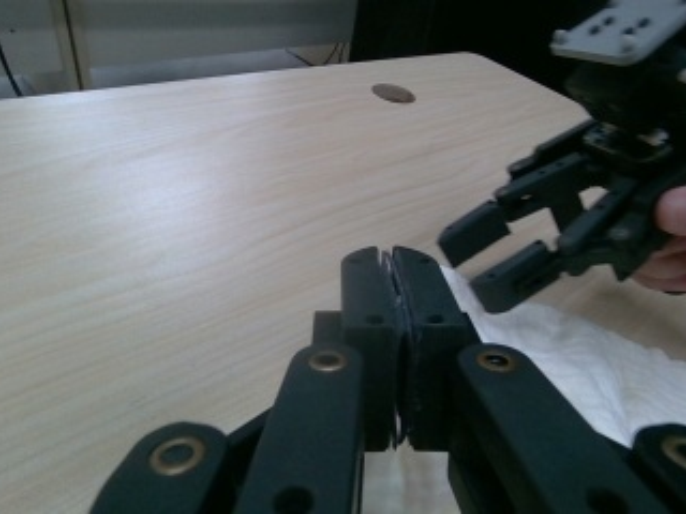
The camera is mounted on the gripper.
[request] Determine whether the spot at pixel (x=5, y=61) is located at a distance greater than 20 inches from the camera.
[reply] Yes.
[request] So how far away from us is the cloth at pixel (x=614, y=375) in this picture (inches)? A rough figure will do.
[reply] ~10 inches.
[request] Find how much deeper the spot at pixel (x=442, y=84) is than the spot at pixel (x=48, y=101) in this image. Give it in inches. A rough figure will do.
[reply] ~8 inches.
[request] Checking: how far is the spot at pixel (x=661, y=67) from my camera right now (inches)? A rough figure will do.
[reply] ~8 inches.
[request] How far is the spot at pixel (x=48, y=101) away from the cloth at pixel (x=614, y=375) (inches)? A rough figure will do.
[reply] ~17 inches.
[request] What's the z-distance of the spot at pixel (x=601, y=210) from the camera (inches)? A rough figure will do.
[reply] ~9 inches.
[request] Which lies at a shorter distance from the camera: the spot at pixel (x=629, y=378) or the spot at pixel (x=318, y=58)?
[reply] The spot at pixel (x=629, y=378).
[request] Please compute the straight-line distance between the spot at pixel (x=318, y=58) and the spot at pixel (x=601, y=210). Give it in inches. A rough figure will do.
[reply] ~80 inches.
